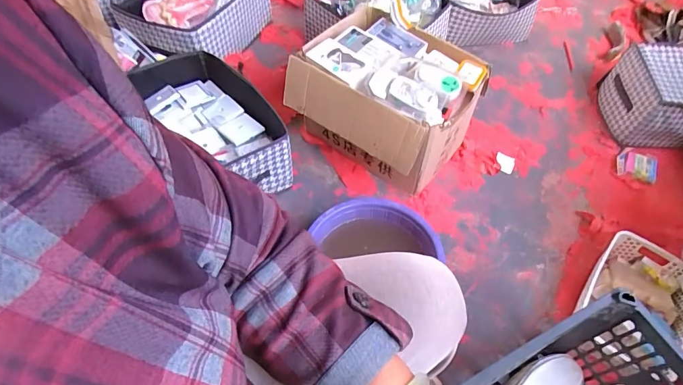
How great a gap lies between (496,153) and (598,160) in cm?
33.3

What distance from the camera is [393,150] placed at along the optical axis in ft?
2.871

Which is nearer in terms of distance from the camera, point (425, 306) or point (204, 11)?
point (425, 306)

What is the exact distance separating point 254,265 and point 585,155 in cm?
116.2

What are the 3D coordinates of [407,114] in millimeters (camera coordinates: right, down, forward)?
(143, -164, 817)

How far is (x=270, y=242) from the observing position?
336 millimetres

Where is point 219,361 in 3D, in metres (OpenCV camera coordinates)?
(-0.076, 0.107, 0.255)

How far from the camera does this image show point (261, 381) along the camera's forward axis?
37.6 cm

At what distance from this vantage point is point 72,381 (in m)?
0.181

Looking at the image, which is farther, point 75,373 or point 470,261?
point 470,261

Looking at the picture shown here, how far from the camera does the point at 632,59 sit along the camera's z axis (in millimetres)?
1107

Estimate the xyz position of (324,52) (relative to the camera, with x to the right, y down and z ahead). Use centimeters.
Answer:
(-3.6, -33.4, 95.1)

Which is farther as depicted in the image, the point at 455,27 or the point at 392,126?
the point at 455,27

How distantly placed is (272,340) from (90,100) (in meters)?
0.211

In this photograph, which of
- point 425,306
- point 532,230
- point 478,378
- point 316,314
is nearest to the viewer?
point 316,314

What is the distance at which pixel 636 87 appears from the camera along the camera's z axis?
1098mm

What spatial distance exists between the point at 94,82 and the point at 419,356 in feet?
1.072

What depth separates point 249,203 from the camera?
1.063 ft

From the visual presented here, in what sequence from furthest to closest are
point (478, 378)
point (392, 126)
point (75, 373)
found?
point (392, 126) > point (478, 378) > point (75, 373)

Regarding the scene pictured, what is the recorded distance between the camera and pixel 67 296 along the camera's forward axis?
0.177 meters

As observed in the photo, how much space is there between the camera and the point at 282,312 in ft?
1.042

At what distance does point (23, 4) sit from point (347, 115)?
0.759m

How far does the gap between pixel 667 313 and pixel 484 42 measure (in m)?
1.057
